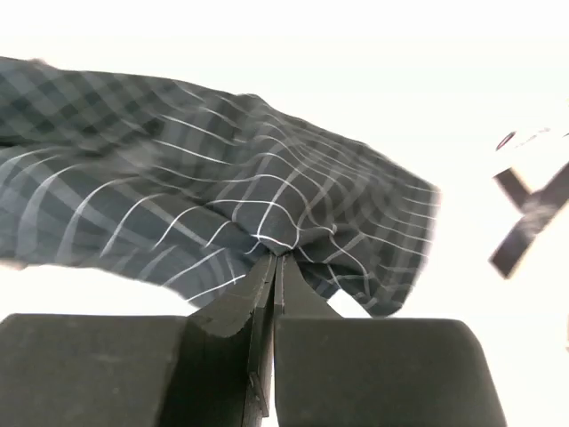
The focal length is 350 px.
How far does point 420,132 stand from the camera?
0.333m

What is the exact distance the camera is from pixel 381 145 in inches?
13.66

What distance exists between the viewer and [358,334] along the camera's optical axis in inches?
1.29

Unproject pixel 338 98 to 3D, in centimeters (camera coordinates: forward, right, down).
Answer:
(37.0, 4.9, -12.0)

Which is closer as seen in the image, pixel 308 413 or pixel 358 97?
pixel 308 413

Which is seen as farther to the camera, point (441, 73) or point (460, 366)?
point (441, 73)

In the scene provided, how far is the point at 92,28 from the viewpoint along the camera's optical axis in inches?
20.98

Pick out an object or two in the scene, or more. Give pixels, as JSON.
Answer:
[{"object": "pillowcase", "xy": [240, 196]}]

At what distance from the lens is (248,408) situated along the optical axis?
68mm

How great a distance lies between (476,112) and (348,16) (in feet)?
0.554

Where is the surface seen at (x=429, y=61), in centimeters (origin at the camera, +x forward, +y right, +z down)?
(33.5, 13.3, -14.4)

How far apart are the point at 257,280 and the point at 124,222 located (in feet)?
0.423

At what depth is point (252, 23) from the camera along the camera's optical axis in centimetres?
41.8

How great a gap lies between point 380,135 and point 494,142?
0.332ft

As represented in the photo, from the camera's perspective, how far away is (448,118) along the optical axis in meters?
0.324

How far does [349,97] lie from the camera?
1.197 ft

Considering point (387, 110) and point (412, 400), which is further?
point (387, 110)

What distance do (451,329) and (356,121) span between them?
0.346m
